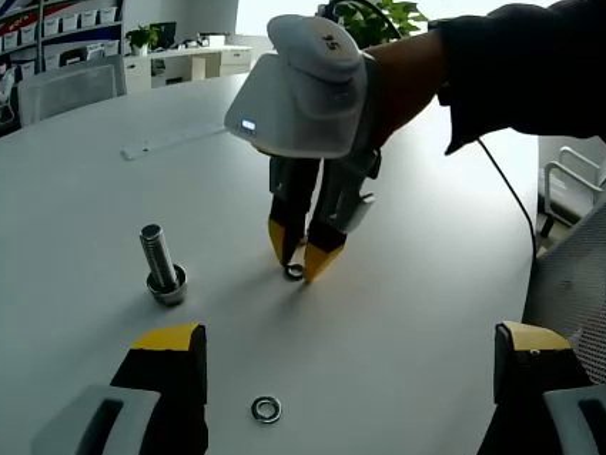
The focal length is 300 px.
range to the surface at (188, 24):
398 cm.
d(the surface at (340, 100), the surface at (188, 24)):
543 cm.
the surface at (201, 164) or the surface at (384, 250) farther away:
The surface at (201, 164).
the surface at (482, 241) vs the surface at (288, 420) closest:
The surface at (288, 420).
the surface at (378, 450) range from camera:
15 cm.
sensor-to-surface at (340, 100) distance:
13 cm.
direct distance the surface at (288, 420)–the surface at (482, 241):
31 cm.
